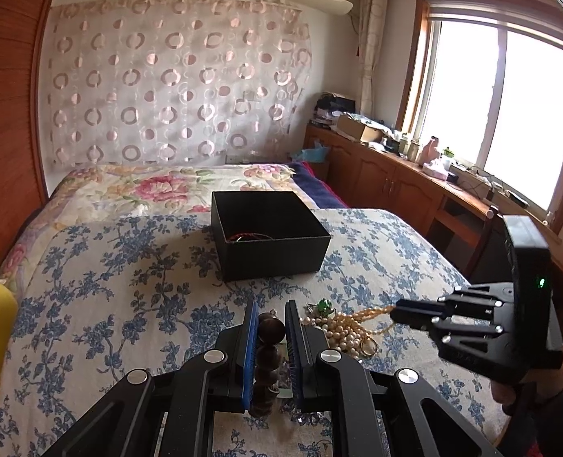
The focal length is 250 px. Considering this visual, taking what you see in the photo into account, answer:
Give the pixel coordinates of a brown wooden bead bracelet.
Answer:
[268,351]

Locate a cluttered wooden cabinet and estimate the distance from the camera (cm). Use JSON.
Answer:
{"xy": [394, 163], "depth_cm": 147.6}

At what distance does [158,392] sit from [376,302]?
288 millimetres

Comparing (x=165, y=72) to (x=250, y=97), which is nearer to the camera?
(x=165, y=72)

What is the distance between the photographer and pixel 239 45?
164.8cm

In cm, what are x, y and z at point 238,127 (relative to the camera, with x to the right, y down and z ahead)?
(-36.6, -88.7, 205.2)

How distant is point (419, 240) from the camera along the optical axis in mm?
467

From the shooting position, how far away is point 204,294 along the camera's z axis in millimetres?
260

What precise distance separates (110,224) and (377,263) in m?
0.426

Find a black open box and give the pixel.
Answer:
(268, 233)

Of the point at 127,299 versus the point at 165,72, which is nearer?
the point at 127,299

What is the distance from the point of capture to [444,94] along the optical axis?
1.500 meters

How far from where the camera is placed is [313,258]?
0.308 meters

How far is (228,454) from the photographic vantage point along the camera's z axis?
12.4 centimetres

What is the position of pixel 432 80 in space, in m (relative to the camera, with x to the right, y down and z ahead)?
(1.268, -1.260, 1.545)

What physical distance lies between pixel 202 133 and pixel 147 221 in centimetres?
184.5

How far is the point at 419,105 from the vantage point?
1.713m

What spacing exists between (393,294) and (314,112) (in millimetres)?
2288

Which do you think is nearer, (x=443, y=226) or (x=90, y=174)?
(x=90, y=174)

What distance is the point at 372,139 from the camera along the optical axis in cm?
176.8
